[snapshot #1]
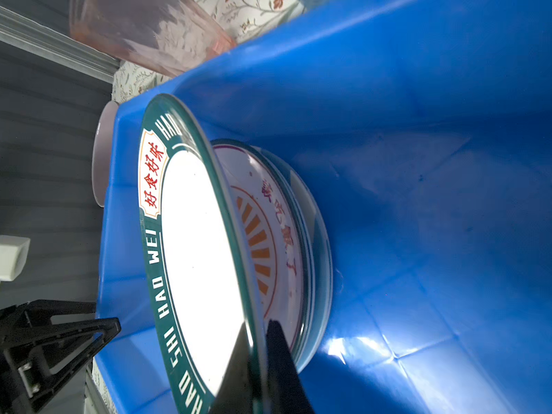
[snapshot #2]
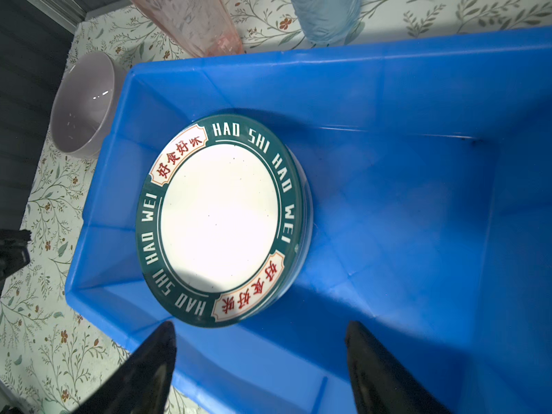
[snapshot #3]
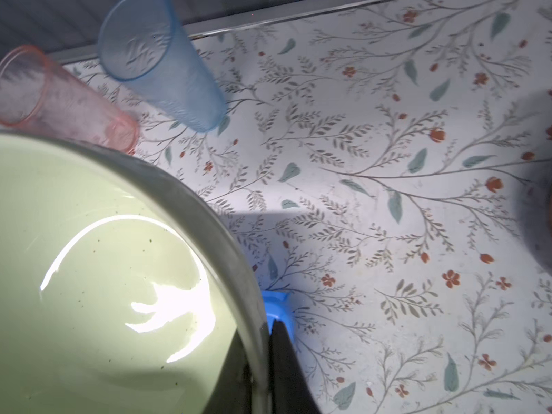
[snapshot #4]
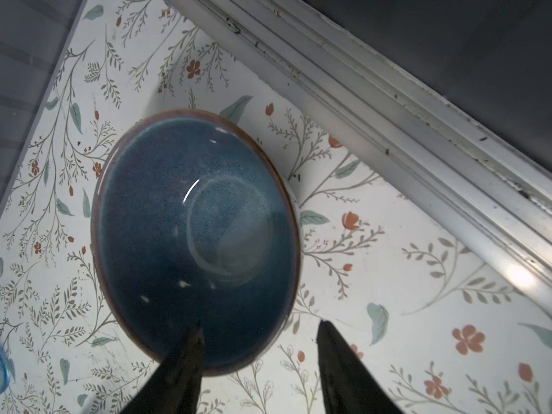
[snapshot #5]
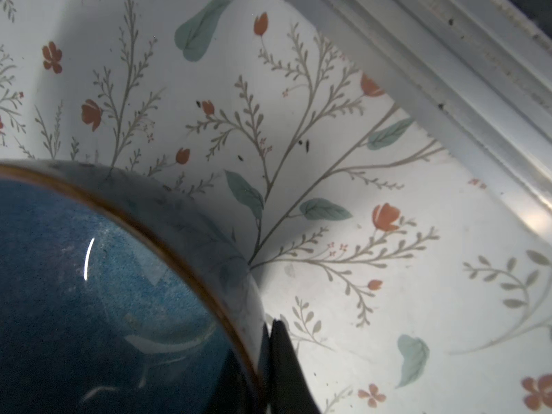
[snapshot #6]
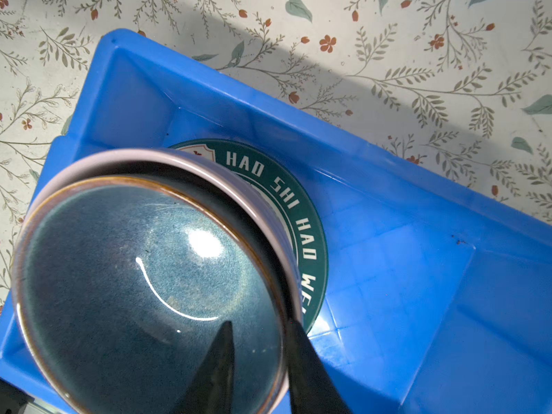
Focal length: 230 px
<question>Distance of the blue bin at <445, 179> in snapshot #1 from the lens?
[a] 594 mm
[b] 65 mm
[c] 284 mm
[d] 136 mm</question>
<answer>d</answer>
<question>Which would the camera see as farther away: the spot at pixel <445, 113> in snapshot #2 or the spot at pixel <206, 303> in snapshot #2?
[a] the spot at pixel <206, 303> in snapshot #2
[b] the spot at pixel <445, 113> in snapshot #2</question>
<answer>a</answer>
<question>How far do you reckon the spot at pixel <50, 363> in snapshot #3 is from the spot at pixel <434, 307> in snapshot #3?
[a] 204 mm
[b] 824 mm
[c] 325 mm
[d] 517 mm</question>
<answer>c</answer>
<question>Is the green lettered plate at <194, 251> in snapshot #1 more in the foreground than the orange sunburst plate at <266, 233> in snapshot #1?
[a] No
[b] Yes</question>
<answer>a</answer>
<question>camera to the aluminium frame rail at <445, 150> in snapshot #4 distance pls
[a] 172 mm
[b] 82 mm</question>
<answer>a</answer>
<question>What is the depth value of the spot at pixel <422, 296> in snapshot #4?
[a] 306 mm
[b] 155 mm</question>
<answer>b</answer>
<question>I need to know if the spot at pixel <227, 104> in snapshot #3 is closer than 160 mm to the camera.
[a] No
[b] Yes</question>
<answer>a</answer>
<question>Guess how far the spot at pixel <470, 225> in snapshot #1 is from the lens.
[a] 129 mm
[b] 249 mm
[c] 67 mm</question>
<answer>a</answer>
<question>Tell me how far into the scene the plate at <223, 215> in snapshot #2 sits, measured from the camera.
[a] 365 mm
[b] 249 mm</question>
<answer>b</answer>
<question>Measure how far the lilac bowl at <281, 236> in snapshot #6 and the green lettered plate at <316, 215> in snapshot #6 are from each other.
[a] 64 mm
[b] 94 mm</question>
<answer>b</answer>
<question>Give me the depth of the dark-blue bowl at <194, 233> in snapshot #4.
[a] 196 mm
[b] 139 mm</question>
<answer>a</answer>
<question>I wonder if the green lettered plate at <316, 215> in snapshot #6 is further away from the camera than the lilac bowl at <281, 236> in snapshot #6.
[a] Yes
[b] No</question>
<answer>a</answer>
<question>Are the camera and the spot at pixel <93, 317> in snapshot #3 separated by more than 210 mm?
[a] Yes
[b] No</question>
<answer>b</answer>
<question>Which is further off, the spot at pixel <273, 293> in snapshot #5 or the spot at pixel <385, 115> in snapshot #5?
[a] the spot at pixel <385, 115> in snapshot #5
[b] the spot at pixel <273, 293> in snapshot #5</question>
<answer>b</answer>
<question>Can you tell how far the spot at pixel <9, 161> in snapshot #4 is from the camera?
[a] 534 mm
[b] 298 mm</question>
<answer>b</answer>
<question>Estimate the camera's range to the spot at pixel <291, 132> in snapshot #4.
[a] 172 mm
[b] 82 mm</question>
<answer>a</answer>
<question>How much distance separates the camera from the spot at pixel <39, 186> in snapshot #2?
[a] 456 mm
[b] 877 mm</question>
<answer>a</answer>
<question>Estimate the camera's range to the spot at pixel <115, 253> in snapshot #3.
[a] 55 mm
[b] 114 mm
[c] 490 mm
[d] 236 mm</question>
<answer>b</answer>
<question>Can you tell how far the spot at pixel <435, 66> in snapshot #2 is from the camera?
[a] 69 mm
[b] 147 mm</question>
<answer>b</answer>
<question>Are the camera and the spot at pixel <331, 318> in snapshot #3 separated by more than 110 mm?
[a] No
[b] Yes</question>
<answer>b</answer>
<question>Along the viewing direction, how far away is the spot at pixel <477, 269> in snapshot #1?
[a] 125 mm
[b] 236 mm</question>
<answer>a</answer>
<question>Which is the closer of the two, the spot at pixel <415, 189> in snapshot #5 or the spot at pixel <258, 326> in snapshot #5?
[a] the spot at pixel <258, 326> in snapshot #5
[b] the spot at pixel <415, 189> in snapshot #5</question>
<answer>a</answer>
